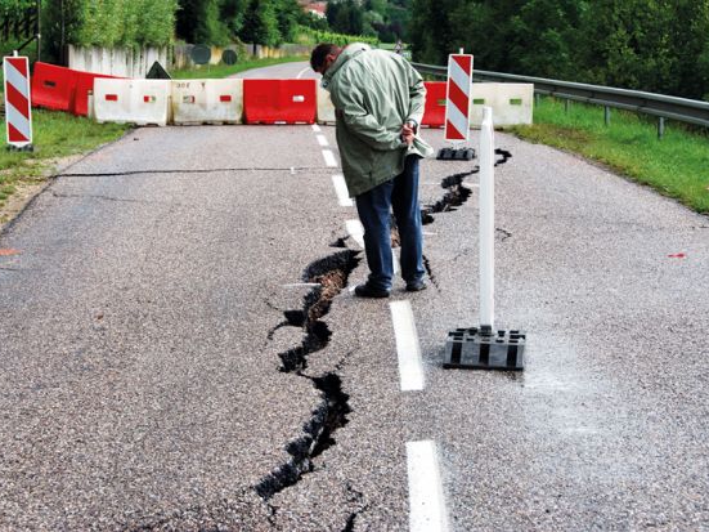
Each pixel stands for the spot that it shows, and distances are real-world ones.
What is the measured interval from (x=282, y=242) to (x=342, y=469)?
4.77 meters

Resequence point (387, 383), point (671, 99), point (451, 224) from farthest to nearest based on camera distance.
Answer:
point (671, 99) > point (451, 224) > point (387, 383)

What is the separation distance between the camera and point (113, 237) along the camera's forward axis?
9170mm

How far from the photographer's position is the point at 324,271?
791 centimetres

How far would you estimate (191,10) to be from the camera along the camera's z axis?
71.9 metres

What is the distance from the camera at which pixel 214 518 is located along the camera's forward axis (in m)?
3.78

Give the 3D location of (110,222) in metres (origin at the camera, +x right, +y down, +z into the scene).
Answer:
(-2.15, -0.38, 9.87)

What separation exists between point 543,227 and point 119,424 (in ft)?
18.2

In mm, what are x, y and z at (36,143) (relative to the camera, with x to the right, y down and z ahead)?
(-4571, -1758, 16169)

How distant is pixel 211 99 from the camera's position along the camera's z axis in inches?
844

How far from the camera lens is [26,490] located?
4.07m

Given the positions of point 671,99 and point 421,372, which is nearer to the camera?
point 421,372

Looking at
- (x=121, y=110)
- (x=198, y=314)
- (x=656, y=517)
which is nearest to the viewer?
(x=656, y=517)

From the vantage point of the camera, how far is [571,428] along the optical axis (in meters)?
4.66

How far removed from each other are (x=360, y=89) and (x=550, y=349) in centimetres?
210

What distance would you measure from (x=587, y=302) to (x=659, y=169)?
7.09m

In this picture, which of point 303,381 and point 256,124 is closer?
point 303,381

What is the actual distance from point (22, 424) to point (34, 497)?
2.75ft

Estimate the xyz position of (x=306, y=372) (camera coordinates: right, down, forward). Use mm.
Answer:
(-233, 522, 5493)

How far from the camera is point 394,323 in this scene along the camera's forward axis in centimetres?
643

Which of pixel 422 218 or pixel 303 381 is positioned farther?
pixel 422 218

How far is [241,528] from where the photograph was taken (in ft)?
12.2

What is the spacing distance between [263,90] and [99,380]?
54.1ft
